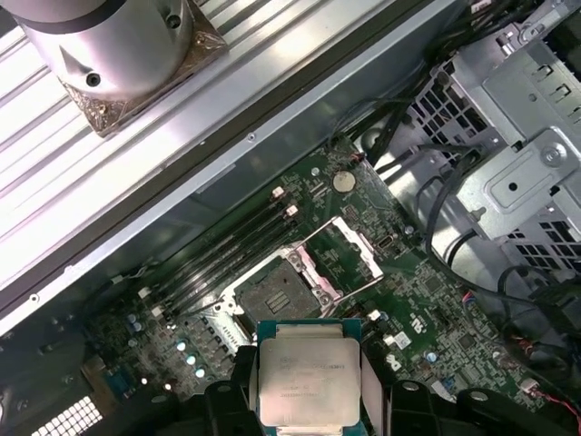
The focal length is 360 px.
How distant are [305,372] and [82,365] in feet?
0.783

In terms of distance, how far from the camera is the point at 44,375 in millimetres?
236

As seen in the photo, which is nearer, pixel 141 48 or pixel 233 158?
pixel 233 158

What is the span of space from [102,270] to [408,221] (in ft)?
0.833

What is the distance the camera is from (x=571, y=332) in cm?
25.6

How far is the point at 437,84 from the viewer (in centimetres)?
27.8

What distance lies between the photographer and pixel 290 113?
187 millimetres

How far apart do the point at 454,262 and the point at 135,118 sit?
0.345m

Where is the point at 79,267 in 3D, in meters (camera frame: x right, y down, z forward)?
(-0.107, 0.023, 0.183)

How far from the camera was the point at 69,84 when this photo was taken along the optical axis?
0.340 meters

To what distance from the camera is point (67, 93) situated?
0.373 m

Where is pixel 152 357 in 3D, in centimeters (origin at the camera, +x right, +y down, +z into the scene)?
(-12.3, 12.2, 32.4)

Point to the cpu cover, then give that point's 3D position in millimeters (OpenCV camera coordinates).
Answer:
(350, 254), at (57, 30, 327)

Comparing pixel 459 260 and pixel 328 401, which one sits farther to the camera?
pixel 459 260

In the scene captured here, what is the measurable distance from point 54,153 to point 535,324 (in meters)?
0.488

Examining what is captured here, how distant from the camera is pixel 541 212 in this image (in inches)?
10.47

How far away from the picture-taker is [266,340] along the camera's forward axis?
153mm

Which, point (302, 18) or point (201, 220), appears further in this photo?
point (302, 18)
